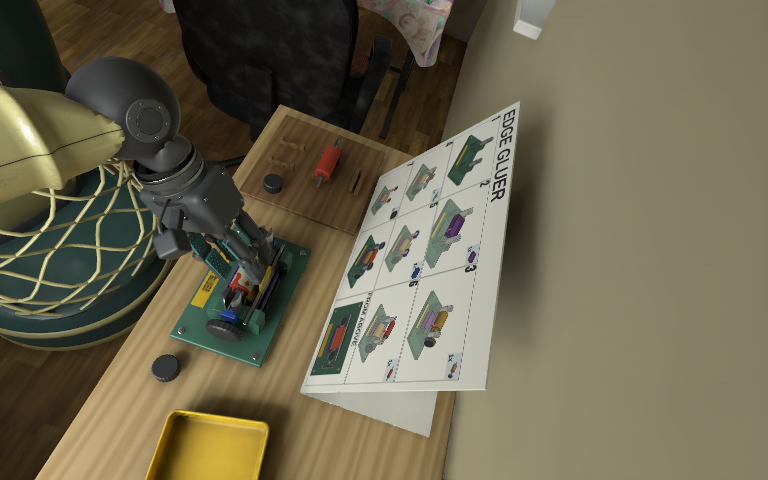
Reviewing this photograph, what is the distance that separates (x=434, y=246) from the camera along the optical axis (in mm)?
540

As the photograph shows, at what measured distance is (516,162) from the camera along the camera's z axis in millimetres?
772

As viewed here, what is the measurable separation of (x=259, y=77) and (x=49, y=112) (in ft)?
2.659

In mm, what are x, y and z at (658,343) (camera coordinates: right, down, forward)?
(198, 75, 299)

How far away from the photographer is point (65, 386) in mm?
1179

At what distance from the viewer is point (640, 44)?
1.581ft

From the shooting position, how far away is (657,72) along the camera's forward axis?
16.80 inches

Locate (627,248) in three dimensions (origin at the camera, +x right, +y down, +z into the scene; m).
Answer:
(0.218, 0.008, 0.371)

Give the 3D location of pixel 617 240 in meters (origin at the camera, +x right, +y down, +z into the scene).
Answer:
(0.219, 0.000, 0.389)

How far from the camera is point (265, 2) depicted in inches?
34.66

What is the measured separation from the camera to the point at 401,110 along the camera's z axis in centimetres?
213.6

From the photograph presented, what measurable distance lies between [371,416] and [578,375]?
30.8 cm

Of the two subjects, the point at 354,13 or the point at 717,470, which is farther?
the point at 354,13

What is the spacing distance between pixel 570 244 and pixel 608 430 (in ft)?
0.700

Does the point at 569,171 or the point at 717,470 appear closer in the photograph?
the point at 717,470

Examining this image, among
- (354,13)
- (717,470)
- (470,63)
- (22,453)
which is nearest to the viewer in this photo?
(717,470)

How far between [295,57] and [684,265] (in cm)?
92.6

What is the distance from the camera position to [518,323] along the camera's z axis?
52.5cm

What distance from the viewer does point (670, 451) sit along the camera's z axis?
259mm

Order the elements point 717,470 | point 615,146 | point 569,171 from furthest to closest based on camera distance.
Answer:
point 569,171 → point 615,146 → point 717,470

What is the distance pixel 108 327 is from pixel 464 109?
145.2 centimetres

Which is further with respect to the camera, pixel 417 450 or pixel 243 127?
pixel 243 127

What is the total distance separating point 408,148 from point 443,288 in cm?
160.8
